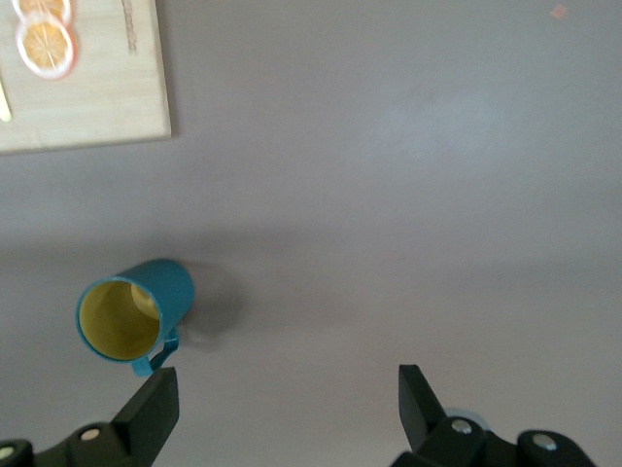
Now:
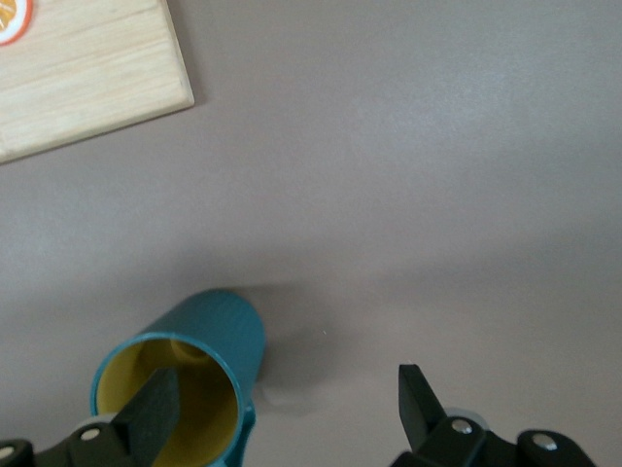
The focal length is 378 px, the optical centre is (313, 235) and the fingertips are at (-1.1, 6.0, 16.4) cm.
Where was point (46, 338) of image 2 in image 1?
[48, 270]
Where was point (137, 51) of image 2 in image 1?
[139, 98]
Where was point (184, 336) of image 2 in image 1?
[140, 284]
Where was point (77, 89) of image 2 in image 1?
[95, 116]
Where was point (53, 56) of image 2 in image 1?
[84, 93]
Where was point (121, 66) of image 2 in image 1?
[127, 106]
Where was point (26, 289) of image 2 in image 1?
[41, 236]
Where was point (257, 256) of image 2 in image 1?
[197, 241]
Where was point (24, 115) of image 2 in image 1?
[58, 126]
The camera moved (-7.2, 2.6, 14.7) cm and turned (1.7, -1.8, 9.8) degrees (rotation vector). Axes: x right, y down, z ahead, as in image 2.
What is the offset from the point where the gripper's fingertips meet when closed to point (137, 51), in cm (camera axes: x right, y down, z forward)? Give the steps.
Same point in image 1: (139, 98)
Lens distortion: small
With the camera's turn undone = (139, 98) rotated by (-1.7, 1.8, -9.8) degrees = (135, 142)
Shift in y = 142 - 51 = 91 px
Pixels from centre = 142 - 235 = -93 px
Depth = (focal length * move down - pixels from centre * move ahead) / shift = (378 * 2.6 - (-93) * 14.7) / 91 = (982.8 - (-1367.1)) / 91 = 2349.9 / 91 = 25.8 cm
Right of the camera ~ -12.2 cm
Down from the camera ~ -12.7 cm
From the fingertips = (right, down, depth) - fingertips = (-12.2, -12.7, 25.8) - (-1.1, 6.0, 16.4) = (-11.1, -18.7, 9.4) cm
Between the fingers? no
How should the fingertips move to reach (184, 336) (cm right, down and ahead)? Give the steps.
Same point in image 1: (140, 284)
Lens distortion: small, but there's too little parallax to triangulate reliably
Estimated depth ~ 19.3 cm
Right of the camera = (x - centre x) * depth / focal length = (184 - 313) * 19.3 / 378 = -6.6 cm
Down from the camera = (y - centre y) * depth / focal length = (336 - 235) * 19.3 / 378 = 5.2 cm
From the fingertips = (right, down, depth) - fingertips = (-6.6, 5.2, 19.3) - (-1.1, 6.0, 16.4) = (-5.5, -0.8, 2.9) cm
Between the fingers? no
